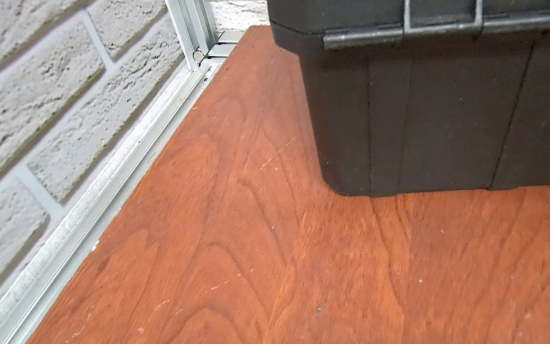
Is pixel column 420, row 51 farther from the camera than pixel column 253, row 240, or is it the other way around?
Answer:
pixel column 253, row 240
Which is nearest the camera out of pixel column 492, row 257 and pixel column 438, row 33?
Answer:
pixel column 438, row 33
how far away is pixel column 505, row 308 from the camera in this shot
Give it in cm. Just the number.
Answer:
15.9
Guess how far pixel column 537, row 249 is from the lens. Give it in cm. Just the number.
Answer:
17.7
